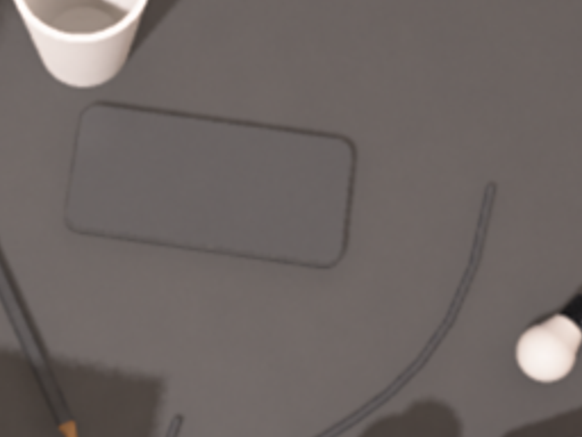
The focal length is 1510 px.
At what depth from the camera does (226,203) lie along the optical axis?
80.1 cm

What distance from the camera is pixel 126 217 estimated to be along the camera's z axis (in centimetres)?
79.3

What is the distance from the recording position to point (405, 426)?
0.789 metres

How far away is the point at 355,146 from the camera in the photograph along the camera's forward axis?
0.827 meters

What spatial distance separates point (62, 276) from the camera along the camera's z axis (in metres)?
0.789

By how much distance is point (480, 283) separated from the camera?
2.670 ft

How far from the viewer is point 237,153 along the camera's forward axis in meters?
0.809
